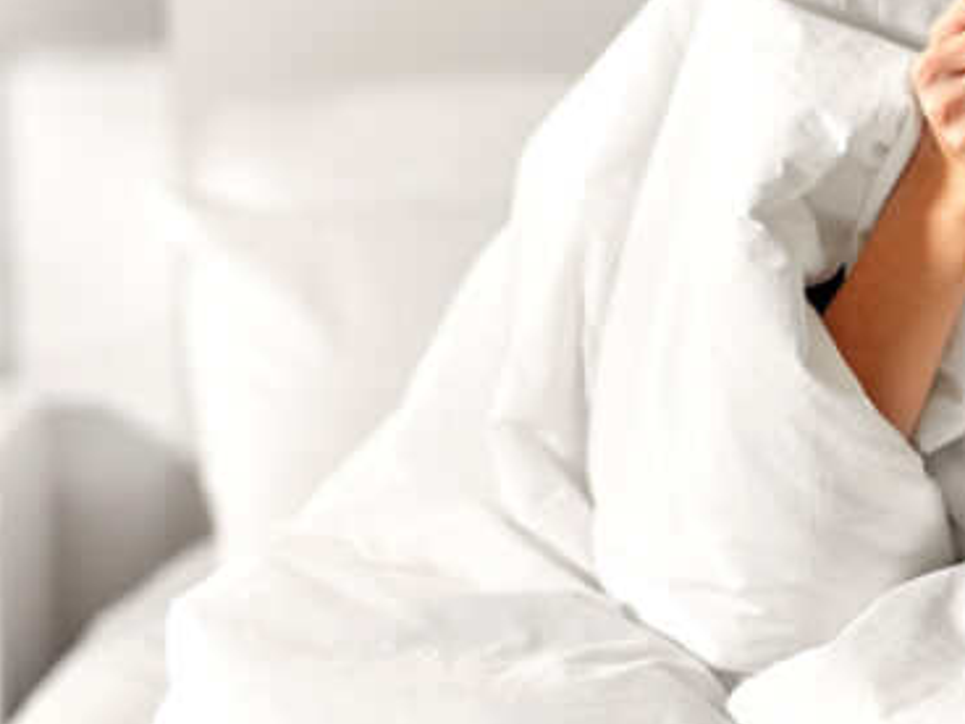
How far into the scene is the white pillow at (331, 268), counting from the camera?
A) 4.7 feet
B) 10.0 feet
B
